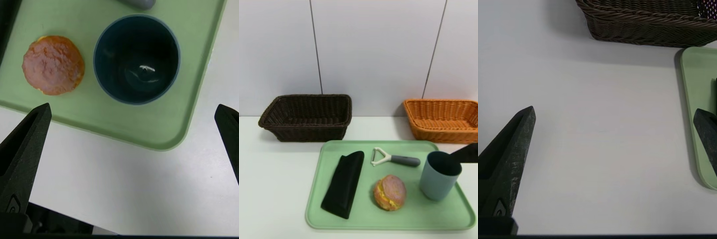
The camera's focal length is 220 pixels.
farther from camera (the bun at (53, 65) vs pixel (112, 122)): pixel (112, 122)
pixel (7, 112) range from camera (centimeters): 32.3
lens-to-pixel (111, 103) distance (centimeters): 28.7
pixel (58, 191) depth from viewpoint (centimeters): 32.5
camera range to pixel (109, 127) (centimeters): 29.3
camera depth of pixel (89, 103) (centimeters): 29.3
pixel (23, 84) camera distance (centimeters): 30.9
